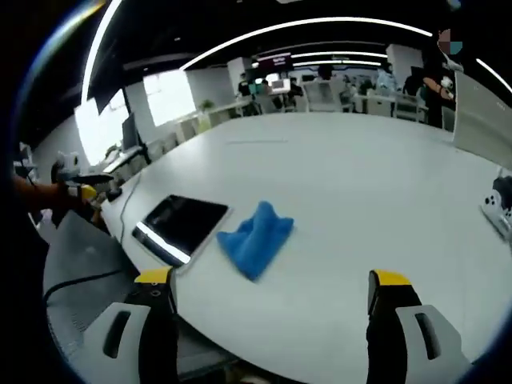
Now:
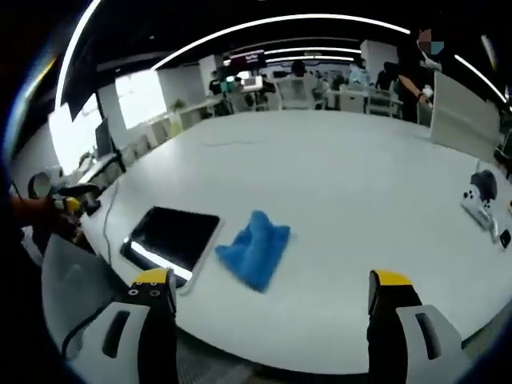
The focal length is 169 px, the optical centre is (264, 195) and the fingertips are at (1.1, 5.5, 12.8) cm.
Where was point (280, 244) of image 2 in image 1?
[281, 235]
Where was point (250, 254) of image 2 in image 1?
[249, 242]
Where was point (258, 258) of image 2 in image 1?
[256, 247]
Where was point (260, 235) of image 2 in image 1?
[261, 225]
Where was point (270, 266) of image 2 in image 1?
[267, 256]
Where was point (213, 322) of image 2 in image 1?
[201, 306]
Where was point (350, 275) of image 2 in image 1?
[349, 275]
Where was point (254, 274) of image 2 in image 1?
[249, 263]
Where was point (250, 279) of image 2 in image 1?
[244, 267]
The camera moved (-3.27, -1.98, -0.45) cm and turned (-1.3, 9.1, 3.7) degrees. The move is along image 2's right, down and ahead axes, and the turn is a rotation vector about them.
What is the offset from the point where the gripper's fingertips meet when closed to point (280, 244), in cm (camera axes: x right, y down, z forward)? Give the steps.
Match in image 1: (281, 235)
Lens distortion: small
Without the rotation = (281, 235) rotated by (1.3, -9.1, -3.7) degrees = (256, 230)
Parallax in x = 256 − 280 = -24 px
Pixels from centre = 256 − 264 = -8 px
Depth = (focal length × move right − pixels from centre × move ahead) ÷ parallax = (169 × (-3.27) − (-8) × (-0.45)) ÷ (-24) = (-552.63 − 3.6) ÷ (-24) = -556.23 ÷ (-24) = 23.2 cm
Right of the camera ≈ 2.2 cm
Down from the camera ≈ 6.9 cm
Offset = (right, down, depth) − fingertips = (2.2, 6.9, 23.2) − (1.1, 5.5, 12.8) = (1.1, 1.4, 10.4) cm
Between the fingers? no
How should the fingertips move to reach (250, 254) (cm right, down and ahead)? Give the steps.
Match in image 1: (249, 242)
Lens distortion: small
Without the rotation = (249, 242) rotated by (1.3, -9.1, -3.7) degrees = (225, 241)
Parallax in x = 225 − 250 = -25 px
Pixels from centre = 225 − 264 = -39 px
Depth = (focal length × move right − pixels from centre × move ahead) ÷ parallax = (169 × (-3.27) − (-39) × (-0.45)) ÷ (-25) = (-552.63 − 17.55) ÷ (-25) = -570.18 ÷ (-25) = 22.8 cm
Right of the camera ≈ -2.0 cm
Down from the camera ≈ 8.2 cm
Offset = (right, down, depth) − fingertips = (-2.0, 8.2, 22.8) − (1.1, 5.5, 12.8) = (-3.1, 2.7, 10.0) cm
Between the fingers? no
